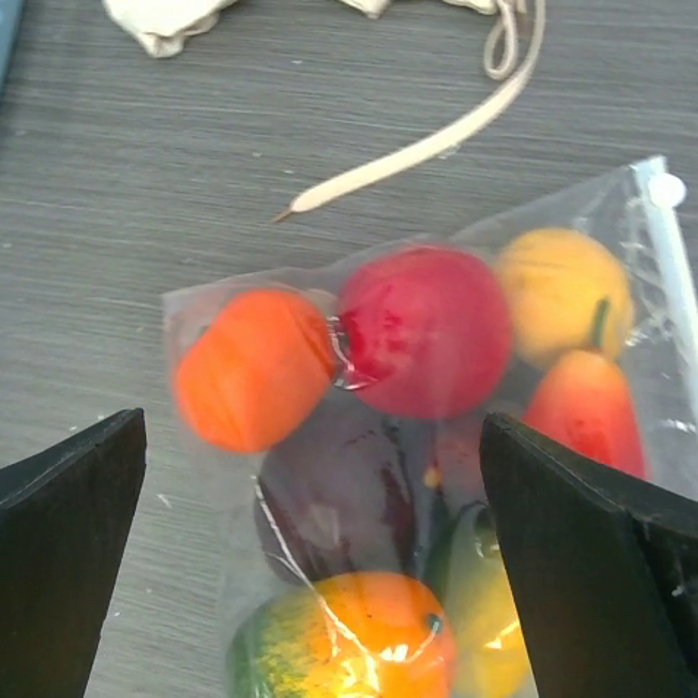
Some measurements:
> Which direction, right or left, would a robot push the yellow fruit seen at 555,272 to get it to the bag seen at 318,365?
Left
> Compared with 100 mm, is the yellow fruit seen at 555,272 narrower?
Yes
